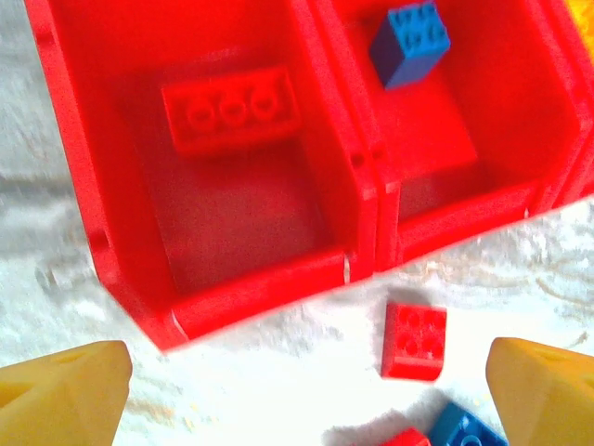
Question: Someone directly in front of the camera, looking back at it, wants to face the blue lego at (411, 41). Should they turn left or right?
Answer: Left

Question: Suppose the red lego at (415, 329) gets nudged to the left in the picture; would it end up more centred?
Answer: Yes

